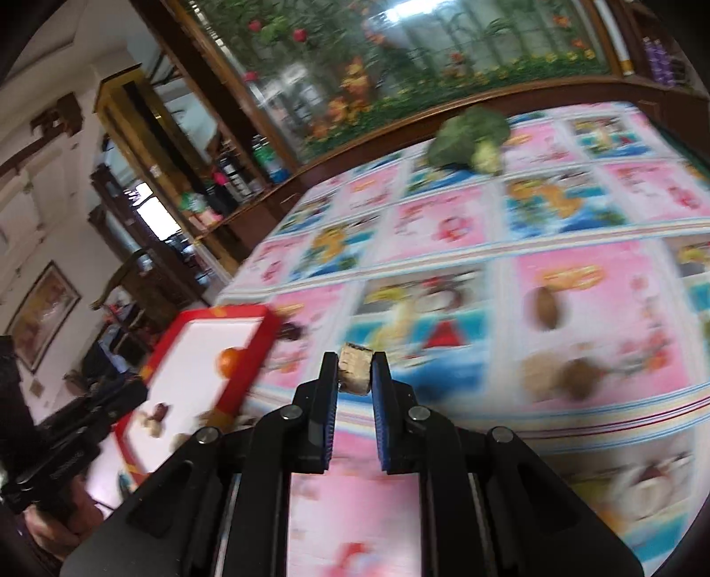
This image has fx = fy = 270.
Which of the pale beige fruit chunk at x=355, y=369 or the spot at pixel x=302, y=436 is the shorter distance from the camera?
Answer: The spot at pixel x=302, y=436
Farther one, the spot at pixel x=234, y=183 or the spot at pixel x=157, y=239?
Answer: The spot at pixel x=157, y=239
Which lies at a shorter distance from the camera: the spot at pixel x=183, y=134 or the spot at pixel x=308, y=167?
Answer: The spot at pixel x=308, y=167
